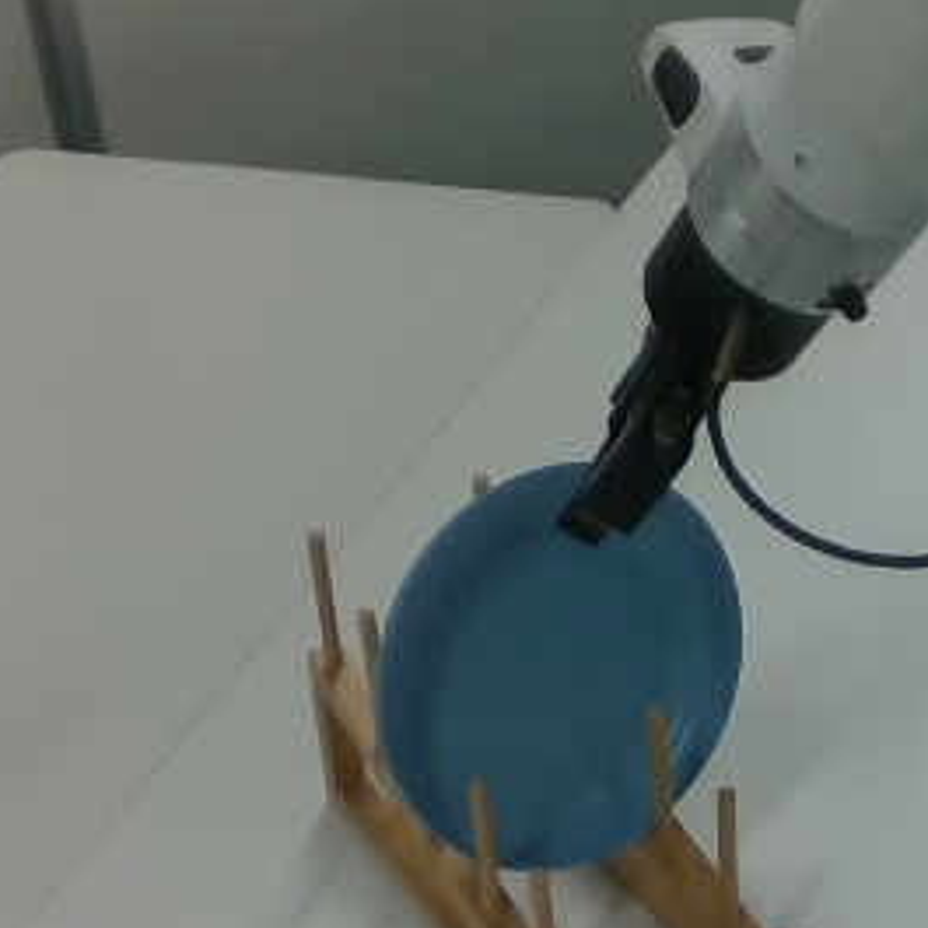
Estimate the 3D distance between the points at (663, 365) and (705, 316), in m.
0.04
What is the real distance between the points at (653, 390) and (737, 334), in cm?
4.9
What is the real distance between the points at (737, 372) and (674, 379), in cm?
2.6
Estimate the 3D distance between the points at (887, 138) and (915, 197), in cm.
3.9
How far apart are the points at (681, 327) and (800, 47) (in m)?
0.14
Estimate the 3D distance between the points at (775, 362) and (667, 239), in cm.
6.6
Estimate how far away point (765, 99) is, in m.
0.78
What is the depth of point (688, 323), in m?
0.85
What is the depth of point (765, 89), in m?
0.78
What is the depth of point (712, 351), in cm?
85.4
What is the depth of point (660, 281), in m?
0.85
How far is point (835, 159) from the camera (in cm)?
76.2
